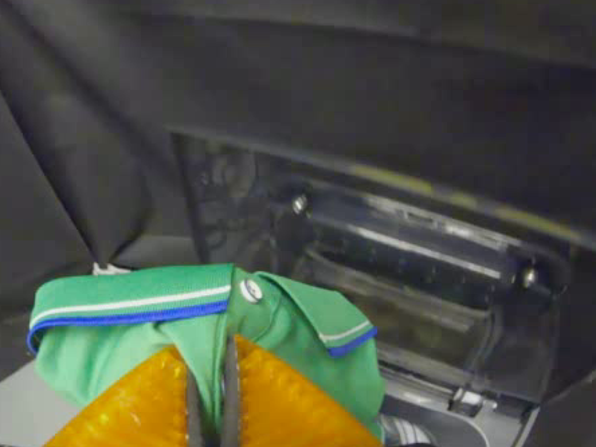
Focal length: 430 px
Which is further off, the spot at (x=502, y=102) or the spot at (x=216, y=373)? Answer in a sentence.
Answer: The spot at (x=502, y=102) is the farther one.
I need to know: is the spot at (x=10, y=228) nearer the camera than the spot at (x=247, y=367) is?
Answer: No
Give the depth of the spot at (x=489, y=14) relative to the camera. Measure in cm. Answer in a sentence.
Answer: It's roughly 38.4 cm from the lens.
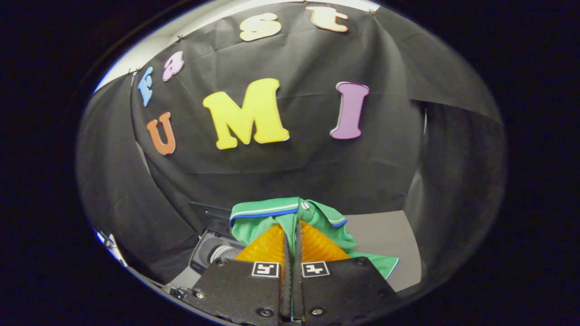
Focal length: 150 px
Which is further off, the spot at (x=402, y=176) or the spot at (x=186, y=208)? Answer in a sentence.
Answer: The spot at (x=186, y=208) is the farther one.
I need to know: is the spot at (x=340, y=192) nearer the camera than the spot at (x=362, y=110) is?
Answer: No
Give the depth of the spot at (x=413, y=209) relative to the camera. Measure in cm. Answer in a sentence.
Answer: It's roughly 49.5 cm from the lens.
